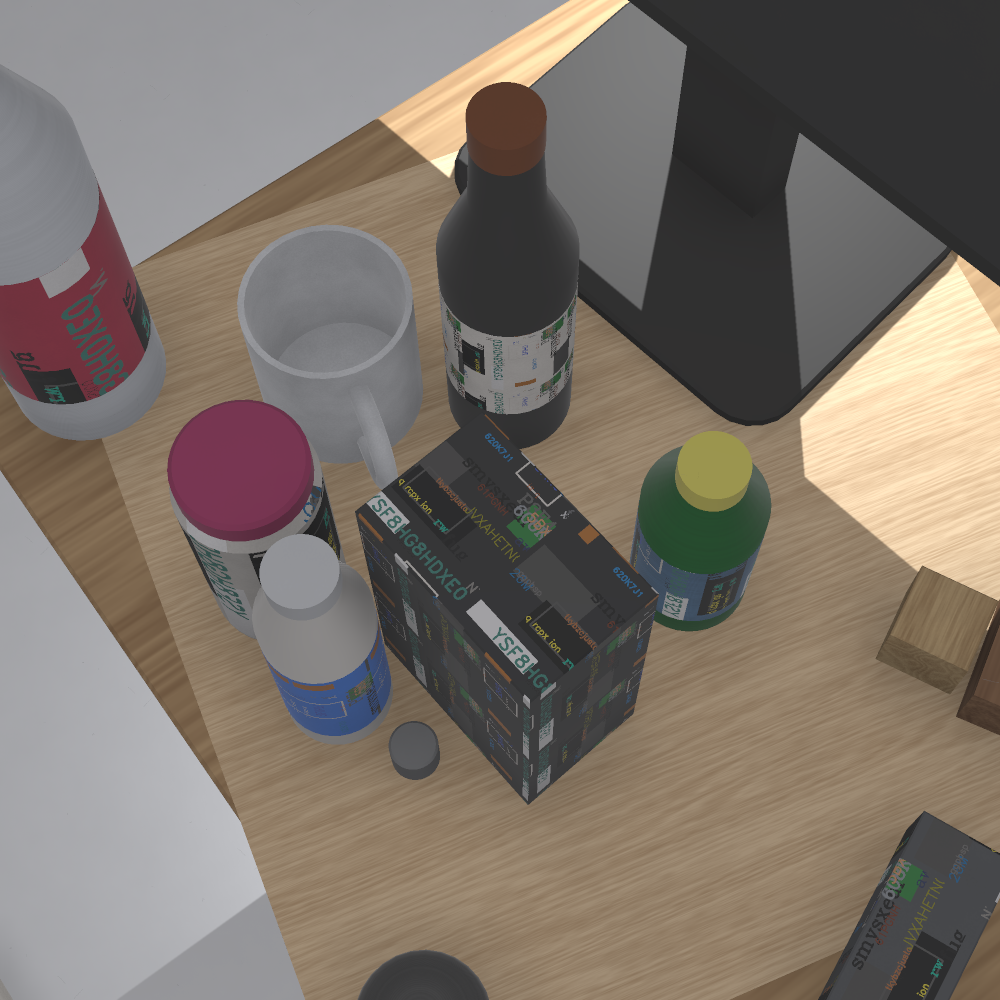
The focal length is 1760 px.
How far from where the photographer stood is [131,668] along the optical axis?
165.3 cm

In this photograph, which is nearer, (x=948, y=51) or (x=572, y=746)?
(x=948, y=51)

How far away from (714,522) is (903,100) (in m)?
0.186

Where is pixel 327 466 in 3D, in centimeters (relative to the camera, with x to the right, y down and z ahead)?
(-8.3, -1.6, 84.6)

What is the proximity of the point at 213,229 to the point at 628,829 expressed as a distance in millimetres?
370

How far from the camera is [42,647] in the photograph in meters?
1.662

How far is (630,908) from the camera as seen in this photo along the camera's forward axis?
30.05 inches

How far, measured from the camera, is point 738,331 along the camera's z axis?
2.825 ft

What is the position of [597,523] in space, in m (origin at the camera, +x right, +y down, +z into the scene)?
(0.046, 0.011, 0.833)

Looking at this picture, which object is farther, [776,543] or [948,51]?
[776,543]

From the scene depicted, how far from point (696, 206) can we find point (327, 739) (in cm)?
32.7

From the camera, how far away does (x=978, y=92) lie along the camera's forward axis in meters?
0.671

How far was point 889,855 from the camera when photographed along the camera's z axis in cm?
77.1

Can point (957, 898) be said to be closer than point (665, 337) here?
Yes

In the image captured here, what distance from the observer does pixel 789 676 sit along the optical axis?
803 mm

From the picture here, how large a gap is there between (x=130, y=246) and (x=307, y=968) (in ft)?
3.974

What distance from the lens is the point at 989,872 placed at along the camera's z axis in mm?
729
